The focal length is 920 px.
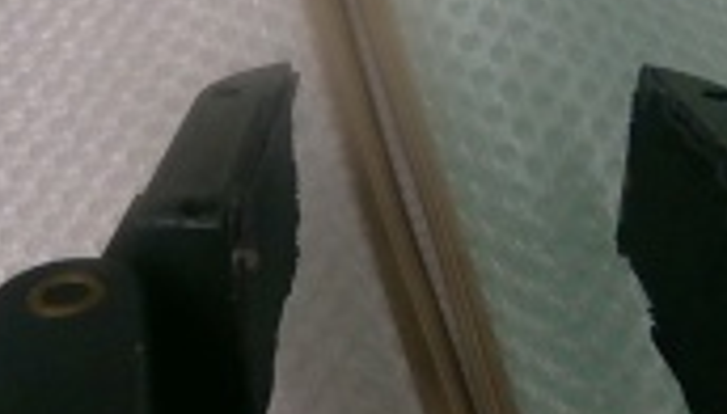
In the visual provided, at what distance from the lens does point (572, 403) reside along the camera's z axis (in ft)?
0.371

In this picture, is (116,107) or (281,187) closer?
(281,187)

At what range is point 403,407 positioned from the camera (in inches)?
4.51

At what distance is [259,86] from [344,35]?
45 mm

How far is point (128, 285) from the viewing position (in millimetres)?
72

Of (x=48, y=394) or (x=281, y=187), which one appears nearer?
(x=48, y=394)

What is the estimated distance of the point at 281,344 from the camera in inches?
4.60

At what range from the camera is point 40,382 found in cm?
6.2

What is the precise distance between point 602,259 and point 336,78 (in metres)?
0.046

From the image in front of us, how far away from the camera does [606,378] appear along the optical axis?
11.5 centimetres

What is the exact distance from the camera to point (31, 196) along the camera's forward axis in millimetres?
123

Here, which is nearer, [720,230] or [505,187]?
[720,230]

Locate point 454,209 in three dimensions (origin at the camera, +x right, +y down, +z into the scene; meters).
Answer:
(0.012, 0.000, 0.121)

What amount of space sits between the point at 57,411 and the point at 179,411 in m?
0.019

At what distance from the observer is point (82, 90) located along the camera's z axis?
128 millimetres

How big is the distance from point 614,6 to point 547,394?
0.209 feet

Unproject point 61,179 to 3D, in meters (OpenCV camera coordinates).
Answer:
(-0.040, -0.004, 0.123)

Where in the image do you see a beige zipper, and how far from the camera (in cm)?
[365, 103], 13.2 cm
